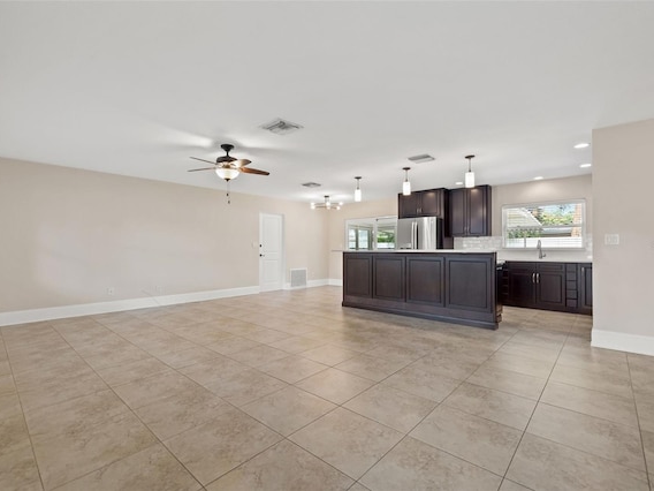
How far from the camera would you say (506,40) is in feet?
7.24

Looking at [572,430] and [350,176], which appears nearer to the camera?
[572,430]

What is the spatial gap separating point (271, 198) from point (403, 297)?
4.65 meters

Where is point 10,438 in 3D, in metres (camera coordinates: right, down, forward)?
(-1.96, 1.19, 1.97)

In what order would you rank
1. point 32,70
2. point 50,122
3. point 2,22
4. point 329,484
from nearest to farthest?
point 329,484 → point 2,22 → point 32,70 → point 50,122

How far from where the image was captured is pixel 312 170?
221 inches

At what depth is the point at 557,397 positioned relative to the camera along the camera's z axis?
252 cm

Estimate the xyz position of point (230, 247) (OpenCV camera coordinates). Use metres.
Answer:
(-2.29, 0.04, 7.62)

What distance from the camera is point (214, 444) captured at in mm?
1926

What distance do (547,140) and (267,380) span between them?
4394 mm

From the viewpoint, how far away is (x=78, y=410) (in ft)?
7.56

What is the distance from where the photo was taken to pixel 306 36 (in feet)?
7.03

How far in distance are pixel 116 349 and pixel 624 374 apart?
5.15m

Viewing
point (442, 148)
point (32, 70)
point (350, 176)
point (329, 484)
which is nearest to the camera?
point (329, 484)

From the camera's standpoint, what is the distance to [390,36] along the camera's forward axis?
215cm

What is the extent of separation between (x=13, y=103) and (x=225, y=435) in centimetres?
359

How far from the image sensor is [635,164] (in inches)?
142

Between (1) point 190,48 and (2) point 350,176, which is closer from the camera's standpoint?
(1) point 190,48

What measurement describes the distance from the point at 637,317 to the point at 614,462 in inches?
102

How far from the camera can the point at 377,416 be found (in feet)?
7.28

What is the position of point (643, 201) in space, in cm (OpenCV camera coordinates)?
(343, -48, 354)

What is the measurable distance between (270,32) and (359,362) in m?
2.88
